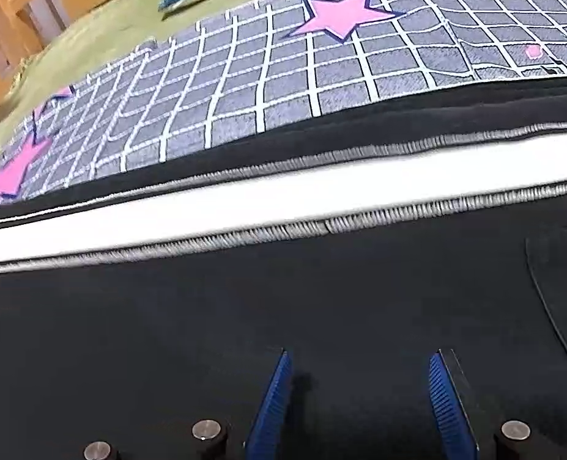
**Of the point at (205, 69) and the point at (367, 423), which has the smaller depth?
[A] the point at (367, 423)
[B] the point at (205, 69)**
A

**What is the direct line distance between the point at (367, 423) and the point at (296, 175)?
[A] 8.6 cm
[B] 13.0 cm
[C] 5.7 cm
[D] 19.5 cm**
B

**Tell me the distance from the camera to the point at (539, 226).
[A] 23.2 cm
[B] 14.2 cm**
B

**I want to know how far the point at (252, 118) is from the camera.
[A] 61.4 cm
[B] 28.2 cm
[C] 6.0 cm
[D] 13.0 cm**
B

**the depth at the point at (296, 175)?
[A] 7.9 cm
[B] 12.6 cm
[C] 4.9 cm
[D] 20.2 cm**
D

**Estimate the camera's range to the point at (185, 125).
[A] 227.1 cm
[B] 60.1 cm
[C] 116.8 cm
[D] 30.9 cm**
D

